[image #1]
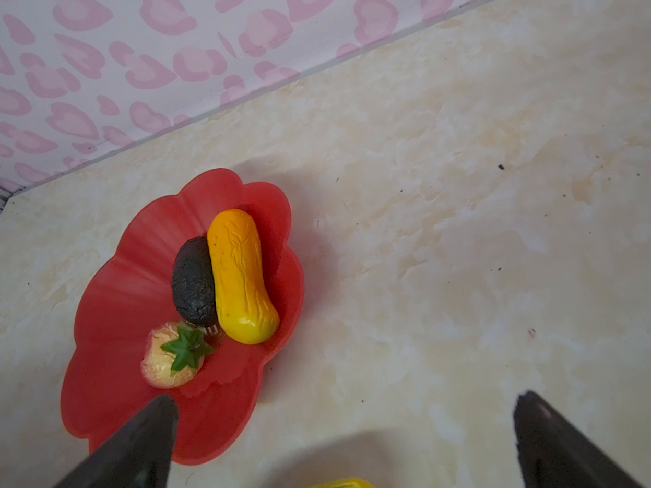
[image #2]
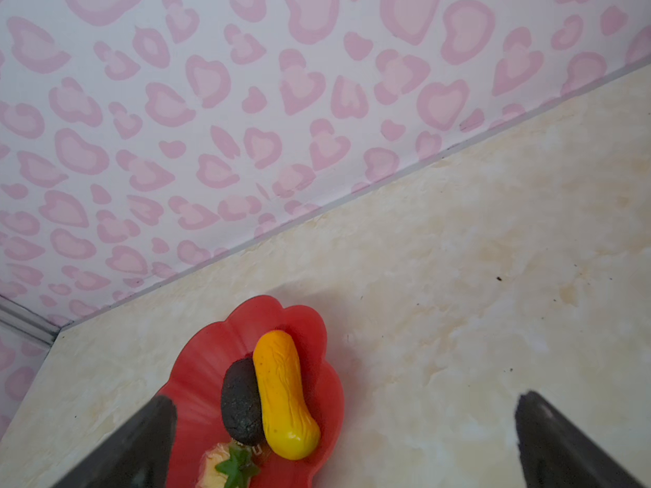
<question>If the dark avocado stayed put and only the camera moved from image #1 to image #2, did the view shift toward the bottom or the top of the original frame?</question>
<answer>the top</answer>
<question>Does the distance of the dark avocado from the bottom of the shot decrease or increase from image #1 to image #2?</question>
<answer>decrease</answer>
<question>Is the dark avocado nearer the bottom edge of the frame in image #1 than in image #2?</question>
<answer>no</answer>
